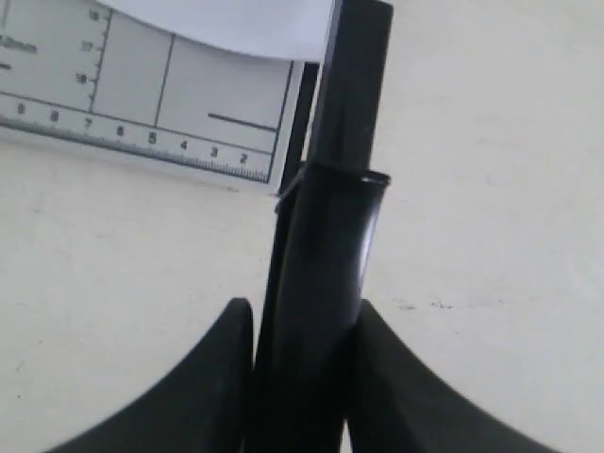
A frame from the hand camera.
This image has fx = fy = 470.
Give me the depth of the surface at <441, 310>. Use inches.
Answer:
I'd say 8.3 inches.
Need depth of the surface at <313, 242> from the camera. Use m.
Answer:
The camera is 0.090 metres from the surface at <313, 242>.
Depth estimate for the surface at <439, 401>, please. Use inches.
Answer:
It's 2.9 inches away.
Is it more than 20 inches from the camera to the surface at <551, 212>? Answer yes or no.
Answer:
no
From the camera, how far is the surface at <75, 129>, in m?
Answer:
It's about 0.150 metres away.
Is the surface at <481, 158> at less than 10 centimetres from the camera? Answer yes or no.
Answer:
no
